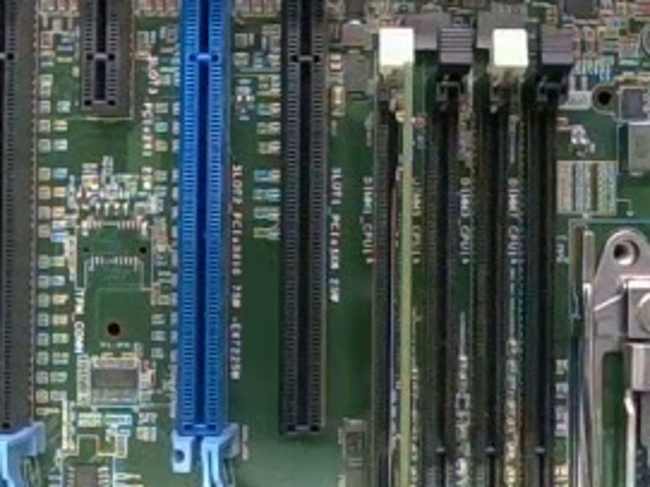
> Is the closed end latch at pixel 399,51 less than 90 millimetres out from the lens? Reply YES or NO.
NO
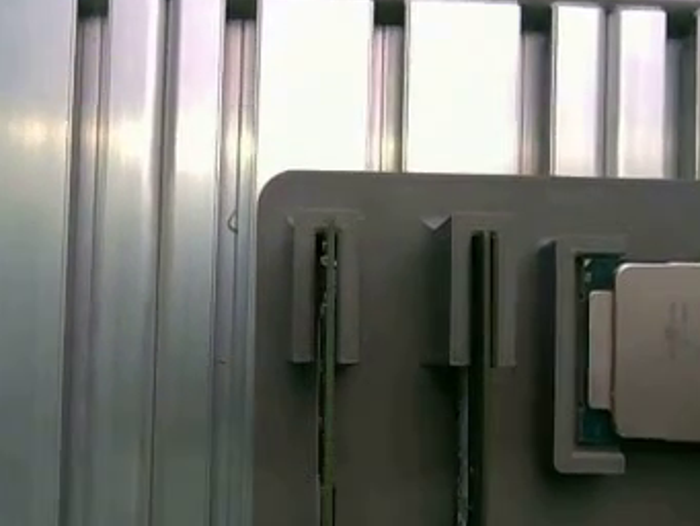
> Is pixel 52,79 less than 100 millimetres out from the lens? Reply YES or NO.
NO
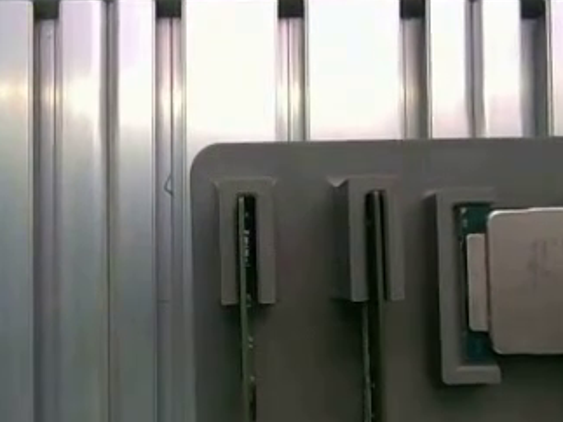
> Is the ram at pixel 250,361 less than 91 millimetres out from the lens? Reply YES or NO.
NO
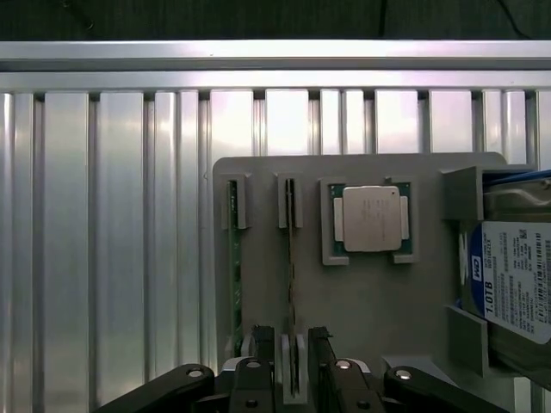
> Is the square silver processor at pixel 372,217 less than 170 millimetres out from the lens? Reply YES or NO.
NO
